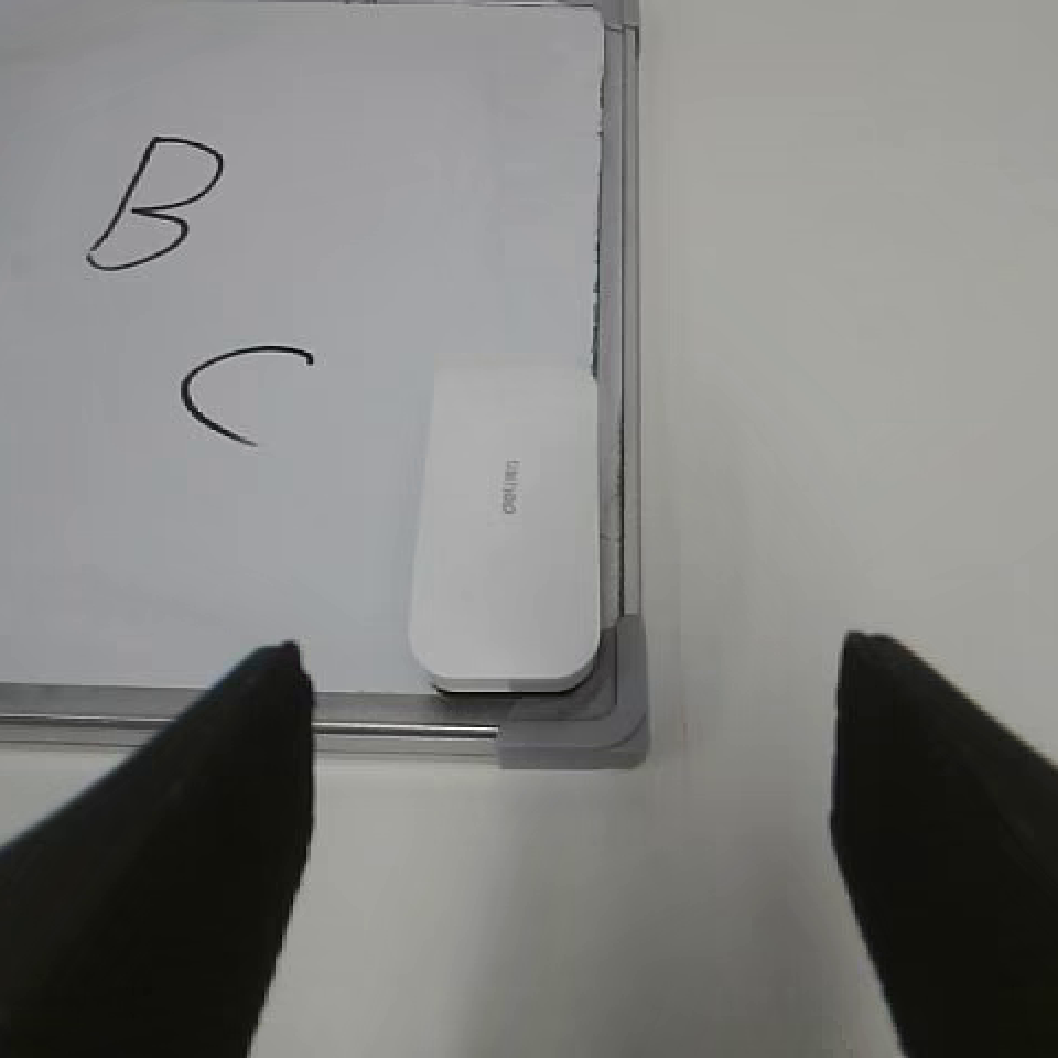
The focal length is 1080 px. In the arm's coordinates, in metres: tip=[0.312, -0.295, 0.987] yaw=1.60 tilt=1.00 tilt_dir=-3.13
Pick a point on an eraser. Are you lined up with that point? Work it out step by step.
Eraser: at (505, 532)
Going straight down, the gripper lands at: (544, 1008)
Offset right in the image: about -0.013 m
Offset up in the image: about 0.144 m
Image right, in the arm's axes = (cos(yaw), sin(yaw)) = (cos(1.60), sin(1.60)) = (-0.029, 1.000)
Image up, in the arm's axes = (-sin(yaw), cos(yaw)) = (-1.000, -0.029)
Move = offset right * image right + offset up * image up = -0.013 * (-0.029, 1.000) + 0.144 * (-1.000, -0.029) = (-0.144, -0.017) m
Goal = tip + move = (0.312, -0.295) + (-0.144, -0.017) = (0.168, -0.312) m
Length of the move = sqrt((-0.144)^2 + (-0.017)^2) = 0.145 m
Lined up (within 0.02 m)? 0.145 >= 0.02, so no
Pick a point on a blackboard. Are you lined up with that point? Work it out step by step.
Blackboard: at (618, 331)
Going straight down, the gripper lands at: (544, 1008)
Offset right in the image: about 0.033 m
Offset up in the image: about 0.259 m
Image right, in the arm's axes = (cos(yaw), sin(yaw)) = (cos(1.60), sin(1.60)) = (-0.029, 1.000)
Image up, in the arm's axes = (-sin(yaw), cos(yaw)) = (-1.000, -0.029)
Move = offset right * image right + offset up * image up = 0.033 * (-0.029, 1.000) + 0.259 * (-1.000, -0.029) = (-0.260, 0.025) m
Goal = tip + move = (0.312, -0.295) + (-0.260, 0.025) = (0.052, -0.270) m
Length of the move = sqrt((-0.260)^2 + 0.025^2) = 0.261 m
Lined up (within 0.02 m)? 0.261 >= 0.02, so no
